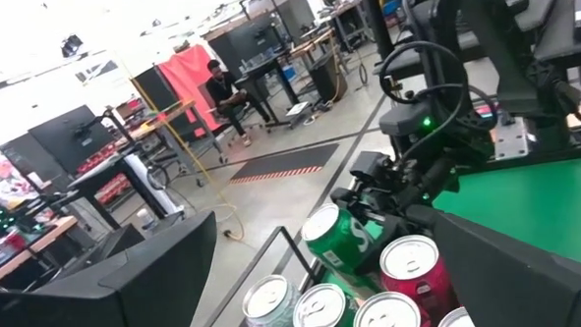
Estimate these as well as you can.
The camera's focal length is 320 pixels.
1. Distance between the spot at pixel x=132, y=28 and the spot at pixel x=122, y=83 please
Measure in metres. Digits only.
0.88
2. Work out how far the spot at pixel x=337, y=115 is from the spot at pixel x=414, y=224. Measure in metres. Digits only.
3.81
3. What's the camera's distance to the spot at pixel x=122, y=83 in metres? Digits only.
5.20
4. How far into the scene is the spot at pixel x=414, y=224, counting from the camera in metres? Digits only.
0.34
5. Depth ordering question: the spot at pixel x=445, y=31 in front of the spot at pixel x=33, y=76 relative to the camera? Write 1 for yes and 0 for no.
1
